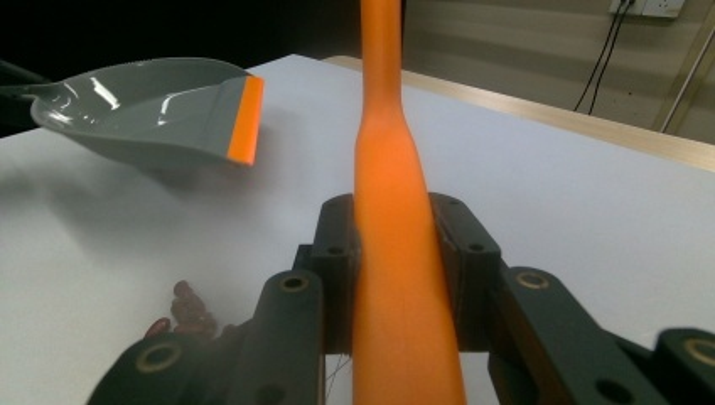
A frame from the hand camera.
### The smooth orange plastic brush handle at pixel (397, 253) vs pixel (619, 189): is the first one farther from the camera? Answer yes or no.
no

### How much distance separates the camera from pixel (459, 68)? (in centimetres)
I'd estimate 150.2 centimetres.

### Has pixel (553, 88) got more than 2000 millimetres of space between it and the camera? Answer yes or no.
no

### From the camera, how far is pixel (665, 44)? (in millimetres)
Depth: 1065 millimetres.

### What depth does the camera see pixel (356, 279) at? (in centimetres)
Pixel (356, 279) sits about 8.2 centimetres away.

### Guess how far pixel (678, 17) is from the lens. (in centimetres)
It's about 102.2 centimetres away.

